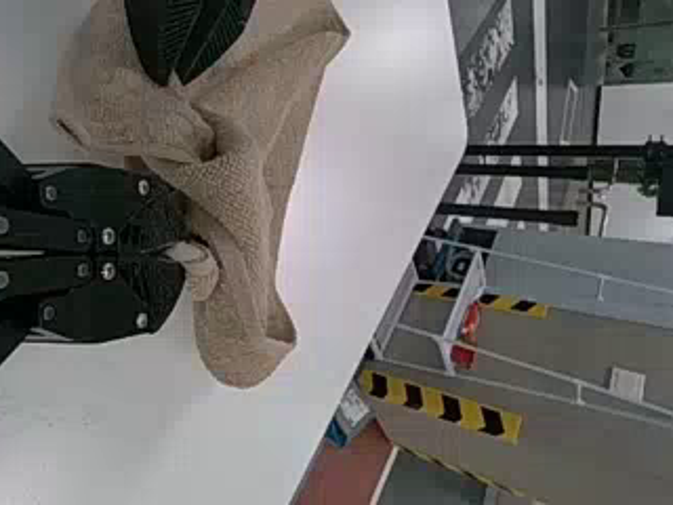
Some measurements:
Report the point-to-point distance between the spot at pixel x=417, y=398 and the spot at pixel x=348, y=476. Answer in metres. Tell me briefly.
Just about 0.62 m.

So how far is the spot at pixel x=329, y=440 from the spot at pixel x=59, y=466? Answer in metres. Answer in a sentence.
My estimate is 2.06 m.

Range to the spot at pixel x=417, y=398? Answer in metres. Tell me briefly.
Depth: 2.20 m.

what is distance of the spot at pixel x=350, y=478 to the camera
Answer in metres. Answer in a sentence.
Its depth is about 2.44 m.

Give the 3D distance separating the spot at pixel x=350, y=478 and the spot at pixel x=653, y=312. Answer in metres. Tell me briefly.
About 1.72 m apart.

What depth would a depth sensor at the camera report for the spot at pixel x=17, y=384? Answer in metres. Tell me briefly.
Somewhere near 0.26 m.

Which is at less depth: the spot at pixel x=329, y=440 or the spot at pixel x=59, y=466? Answer in a sentence.
That's the spot at pixel x=59, y=466.

What distance is the spot at pixel x=653, y=312 from the camera at? Answer in metres. Answer in a sentence.
The spot at pixel x=653, y=312 sits about 2.09 m away.

